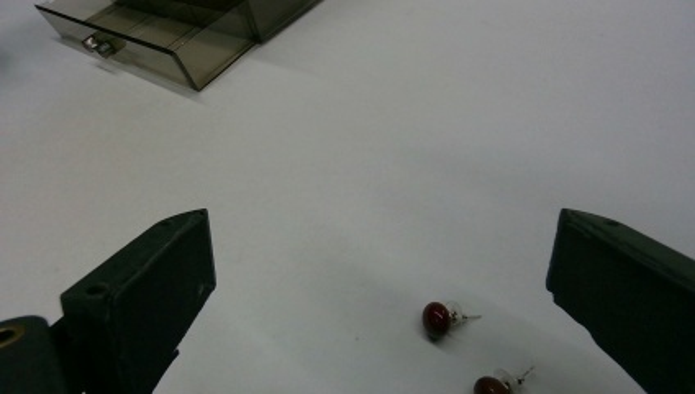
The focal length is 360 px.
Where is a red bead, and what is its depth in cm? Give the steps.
Position in the image: (435, 314)
Edge pixels: (436, 302), (436, 339)
Size in pixels = 339 − 302 = 37 px
True size ≈ 1.2 cm
Distance = focal length × true size ÷ size in pixels = 360 × 1.2 ÷ 37 = 11.7 cm
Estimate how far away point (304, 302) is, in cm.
13.8
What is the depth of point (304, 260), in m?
0.150
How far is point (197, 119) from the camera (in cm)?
22.7
